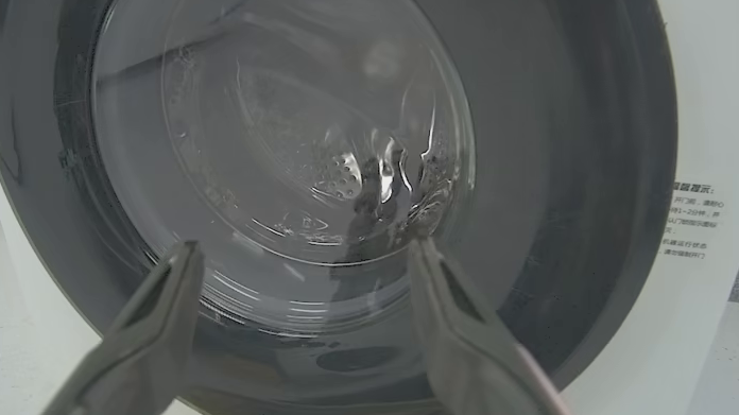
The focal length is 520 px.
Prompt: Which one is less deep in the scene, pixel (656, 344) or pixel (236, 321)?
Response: Pixel (656, 344).

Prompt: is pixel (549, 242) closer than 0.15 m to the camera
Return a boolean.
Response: false

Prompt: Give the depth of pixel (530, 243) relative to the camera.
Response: It's about 0.316 m away.

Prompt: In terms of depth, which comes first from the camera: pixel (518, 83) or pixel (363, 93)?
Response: It looks like pixel (518, 83) is nearer.

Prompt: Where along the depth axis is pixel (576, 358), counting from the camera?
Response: Maybe 0.321 m.

